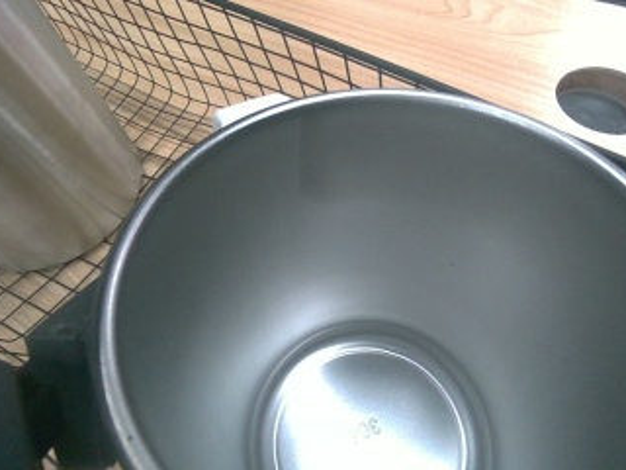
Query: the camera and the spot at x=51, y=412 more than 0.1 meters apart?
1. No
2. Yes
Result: 1
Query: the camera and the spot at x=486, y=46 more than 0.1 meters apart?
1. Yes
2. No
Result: 1
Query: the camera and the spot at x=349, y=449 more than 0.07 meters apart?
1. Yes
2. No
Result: 1
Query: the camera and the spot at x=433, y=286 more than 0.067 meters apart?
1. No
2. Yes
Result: 2
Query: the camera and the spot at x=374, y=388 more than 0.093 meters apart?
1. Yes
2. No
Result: 1
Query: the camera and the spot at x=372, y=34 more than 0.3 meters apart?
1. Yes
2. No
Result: 2
